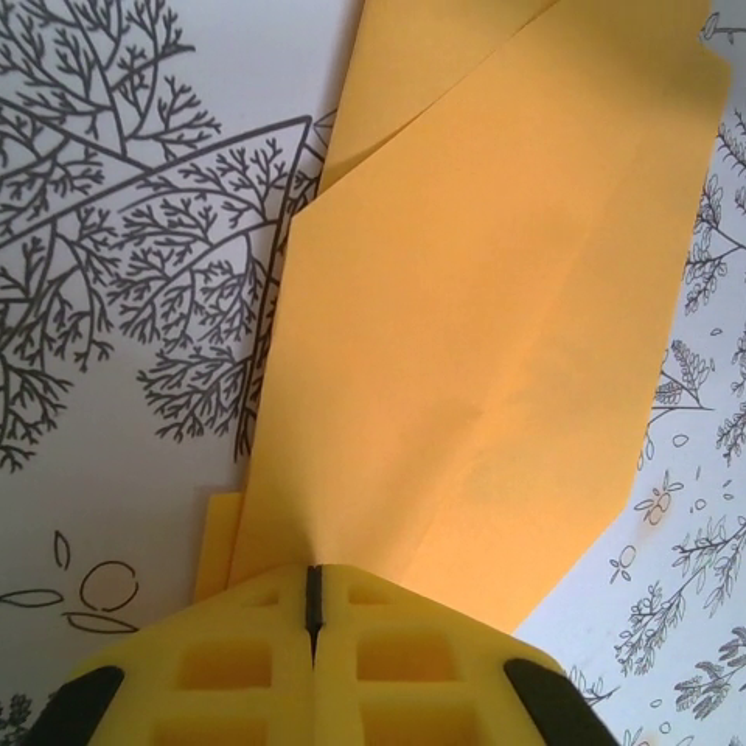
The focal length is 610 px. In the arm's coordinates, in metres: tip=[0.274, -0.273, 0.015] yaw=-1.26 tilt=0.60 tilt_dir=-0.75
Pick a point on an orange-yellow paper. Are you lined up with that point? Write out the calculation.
Orange-yellow paper: pixel (479, 288)
Where the gripper would land if lowered vertically: (305, 589)
Error right in the picture ≈ 0.034 m
Error up in the picture ≈ 0.046 m
Picture right, in the arm's axes = (cos(yaw), sin(yaw)) = (cos(-1.26), sin(-1.26)) = (0.306, -0.952)
Picture up, in the arm's axes = (-sin(yaw), cos(yaw)) = (0.952, 0.306)
Move = error right · picture right + error up · picture up = 0.034 · (0.306, -0.952) + 0.046 · (0.952, 0.306) = (0.054, -0.018) m
New position = tip + move = (0.274, -0.273) + (0.054, -0.018) = (0.328, -0.291) m
Distance to move = √(0.054² + (-0.018)²) = 0.057 m
Lined up (within 0.02 m)? 0.057 ≥ 0.02, so no
